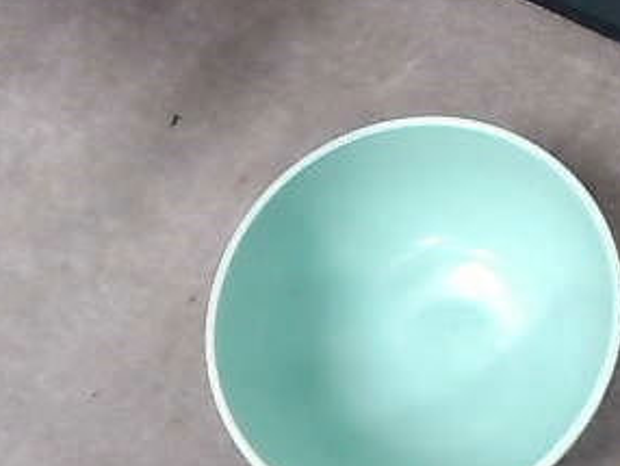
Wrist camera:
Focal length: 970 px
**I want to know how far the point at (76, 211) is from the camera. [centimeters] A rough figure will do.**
Roughly 40 cm.

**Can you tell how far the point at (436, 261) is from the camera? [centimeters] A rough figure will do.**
Around 33 cm.

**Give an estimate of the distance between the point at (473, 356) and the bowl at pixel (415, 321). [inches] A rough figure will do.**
That's roughly 1 in.

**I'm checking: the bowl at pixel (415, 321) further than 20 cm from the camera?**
yes

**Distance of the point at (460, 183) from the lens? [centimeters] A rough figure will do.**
It's about 31 cm away.

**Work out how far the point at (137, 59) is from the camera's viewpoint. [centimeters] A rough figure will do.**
That's 42 cm.

